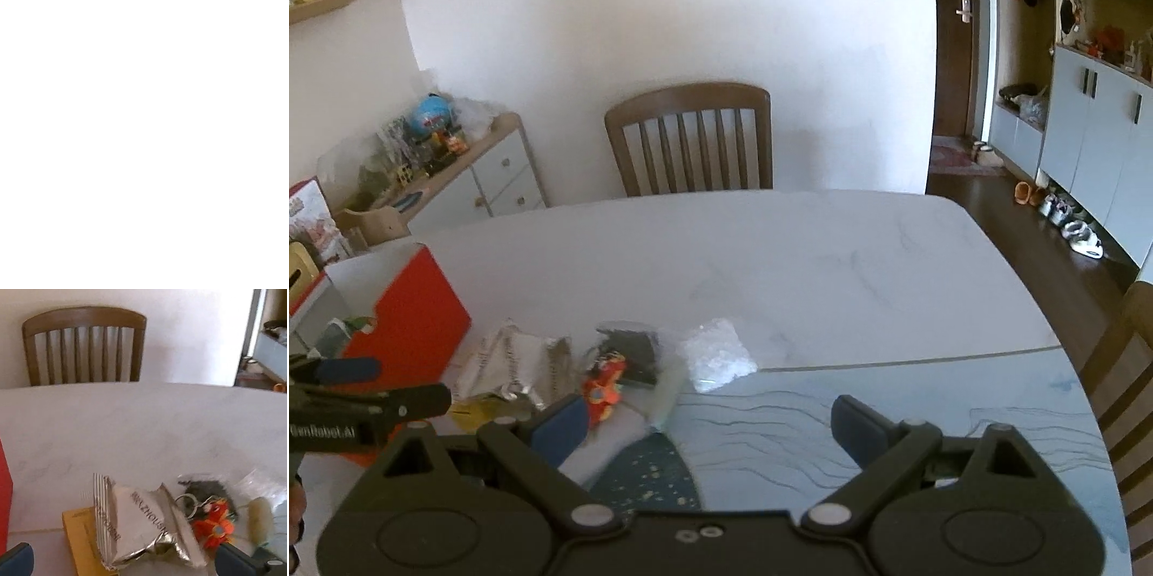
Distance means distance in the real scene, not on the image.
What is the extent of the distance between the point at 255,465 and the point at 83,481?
0.728 feet

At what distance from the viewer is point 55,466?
32.3 cm

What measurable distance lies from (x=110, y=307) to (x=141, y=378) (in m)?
0.38

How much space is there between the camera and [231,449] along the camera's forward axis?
38.4 cm

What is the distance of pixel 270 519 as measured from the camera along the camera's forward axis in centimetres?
25.6

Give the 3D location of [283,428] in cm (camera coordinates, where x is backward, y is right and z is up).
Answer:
(-45.1, 24.0, 1.5)

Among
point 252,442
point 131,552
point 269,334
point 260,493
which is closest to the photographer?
point 131,552

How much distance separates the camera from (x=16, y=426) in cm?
38.1

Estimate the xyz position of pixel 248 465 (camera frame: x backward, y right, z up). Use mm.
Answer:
(-359, 139, -40)

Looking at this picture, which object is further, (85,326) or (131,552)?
(85,326)

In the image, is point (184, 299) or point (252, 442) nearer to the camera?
point (252, 442)

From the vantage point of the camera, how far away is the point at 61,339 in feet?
3.28

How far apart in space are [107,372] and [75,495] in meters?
0.89

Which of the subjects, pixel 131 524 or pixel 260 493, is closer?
pixel 131 524

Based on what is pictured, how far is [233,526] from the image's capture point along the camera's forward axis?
275 millimetres

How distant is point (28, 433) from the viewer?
14.60 inches

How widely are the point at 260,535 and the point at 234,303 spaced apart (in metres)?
1.17

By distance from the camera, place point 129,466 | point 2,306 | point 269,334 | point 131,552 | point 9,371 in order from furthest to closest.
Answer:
point 269,334 > point 9,371 > point 2,306 > point 129,466 > point 131,552

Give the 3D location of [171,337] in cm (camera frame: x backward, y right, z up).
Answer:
(-118.1, 12.1, 40.9)

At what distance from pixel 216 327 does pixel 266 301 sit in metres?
1.93

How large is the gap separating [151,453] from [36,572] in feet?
0.66

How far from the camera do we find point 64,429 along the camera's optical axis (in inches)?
15.08

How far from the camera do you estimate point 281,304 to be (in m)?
2.60
